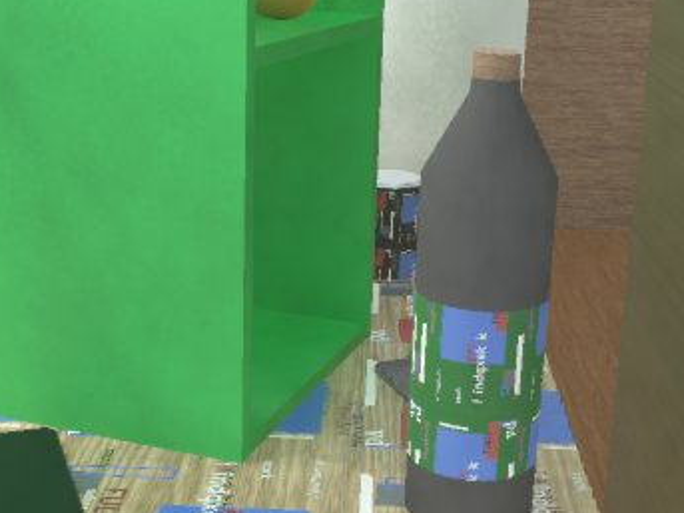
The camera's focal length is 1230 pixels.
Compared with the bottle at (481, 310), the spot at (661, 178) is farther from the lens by twenty-one inches.
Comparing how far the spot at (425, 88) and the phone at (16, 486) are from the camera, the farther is the spot at (425, 88).
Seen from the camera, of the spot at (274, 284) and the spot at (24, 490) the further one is the spot at (274, 284).
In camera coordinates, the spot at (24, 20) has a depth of thirty-four inches.
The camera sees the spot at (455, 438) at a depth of thirty-one inches.
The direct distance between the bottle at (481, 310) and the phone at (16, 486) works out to thirteen inches.
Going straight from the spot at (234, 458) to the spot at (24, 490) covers six inches.
